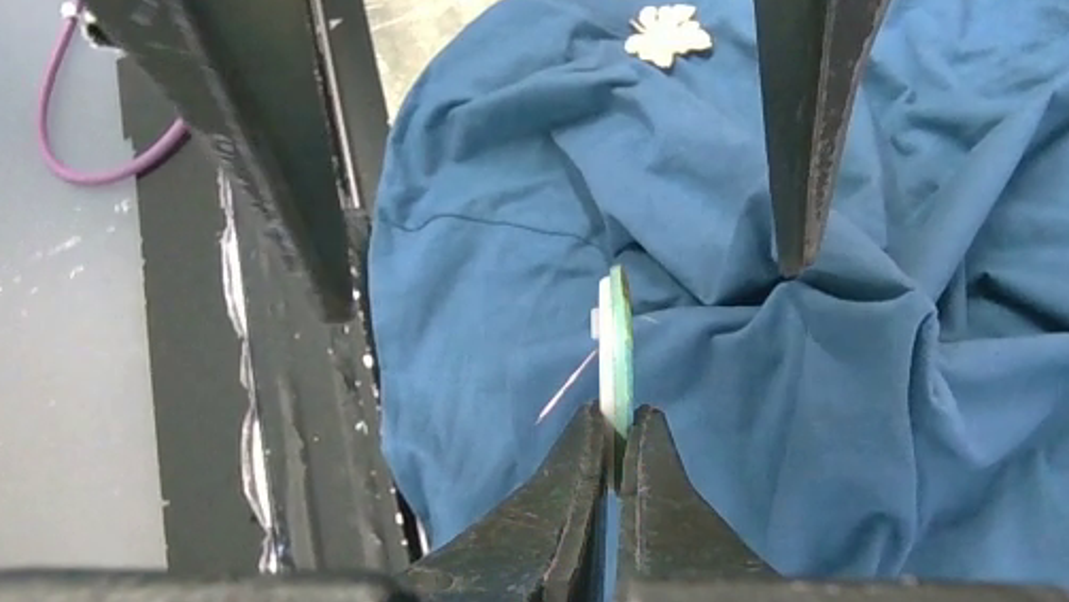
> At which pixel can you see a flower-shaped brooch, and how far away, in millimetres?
<668, 30>, 433 mm
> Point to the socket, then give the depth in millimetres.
I'd need a view that shows the socket, and this one doesn't.
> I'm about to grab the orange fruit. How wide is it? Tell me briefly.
This image doesn't seem to have an orange fruit in it.
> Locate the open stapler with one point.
I don't see any open stapler in this image.
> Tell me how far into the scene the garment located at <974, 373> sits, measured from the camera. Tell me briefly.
The depth of the garment located at <974, 373> is 282 mm.
